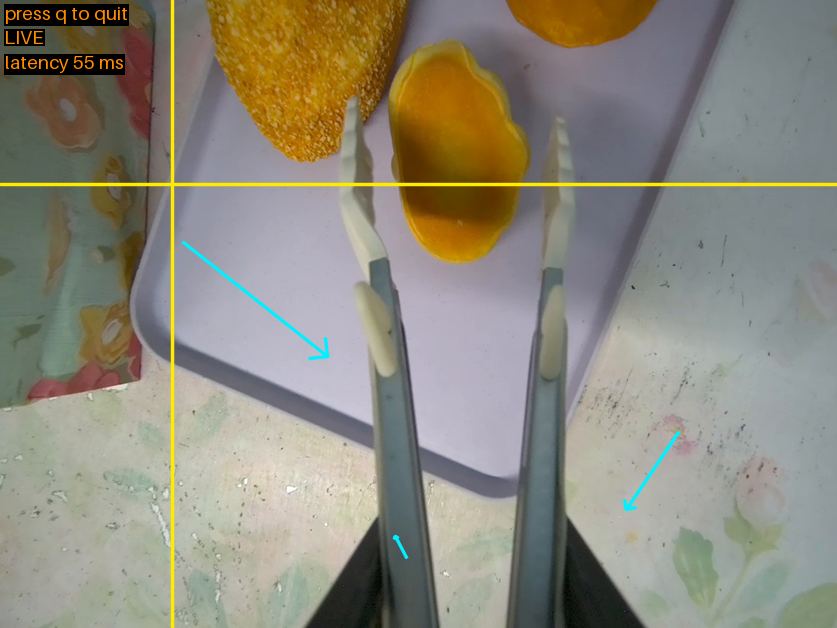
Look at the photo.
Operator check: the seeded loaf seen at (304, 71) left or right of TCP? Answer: Left
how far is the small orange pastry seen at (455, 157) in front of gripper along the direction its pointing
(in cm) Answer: 12.3 centimetres
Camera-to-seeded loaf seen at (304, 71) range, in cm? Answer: 17.1 centimetres
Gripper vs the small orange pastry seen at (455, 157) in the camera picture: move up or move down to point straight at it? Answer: Up
